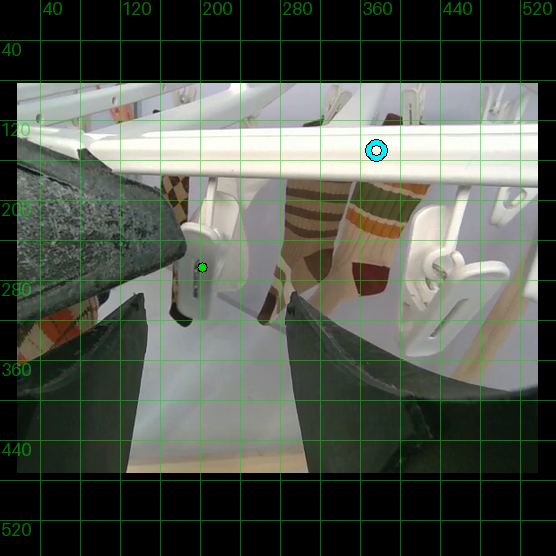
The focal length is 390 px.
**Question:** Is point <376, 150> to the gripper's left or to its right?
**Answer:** right

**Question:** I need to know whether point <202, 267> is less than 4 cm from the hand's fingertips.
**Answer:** yes

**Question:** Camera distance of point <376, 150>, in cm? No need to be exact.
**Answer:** about 12 cm

